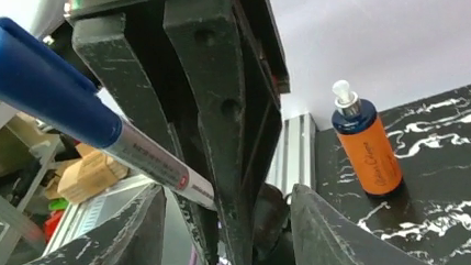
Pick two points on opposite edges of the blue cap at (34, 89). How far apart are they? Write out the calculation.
True size ≈ 1.3 cm
Edge pixels: (24, 110), (53, 52)
Size in the image = √((53 − 24)² + (110 − 52)²) = 65 px
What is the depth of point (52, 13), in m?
0.35
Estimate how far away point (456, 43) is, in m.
0.65
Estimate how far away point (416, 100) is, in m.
0.68
